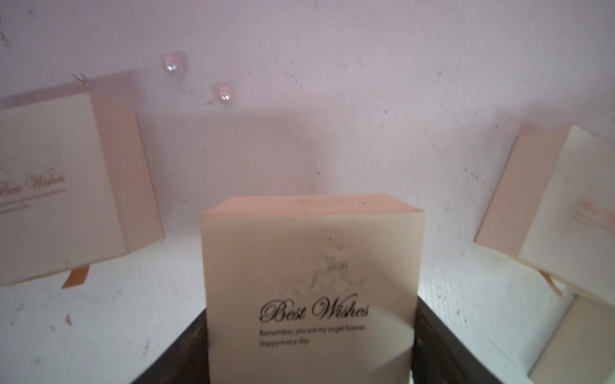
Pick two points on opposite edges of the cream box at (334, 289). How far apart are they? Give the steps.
True size: about 7.8 cm
Edge pixels: (205, 289), (417, 289)
Apparent size = 417 - 205 = 212 px
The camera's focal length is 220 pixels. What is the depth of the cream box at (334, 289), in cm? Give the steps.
Depth = focal length * true size / apparent size = 220 * 7.8 / 212 = 8.1 cm
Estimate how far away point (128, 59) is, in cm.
15.9
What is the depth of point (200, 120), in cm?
16.2
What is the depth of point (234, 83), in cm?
16.3
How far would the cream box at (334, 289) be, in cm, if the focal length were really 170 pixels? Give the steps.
Depth = focal length * true size / apparent size = 170 * 7.8 / 212 = 6.3 cm
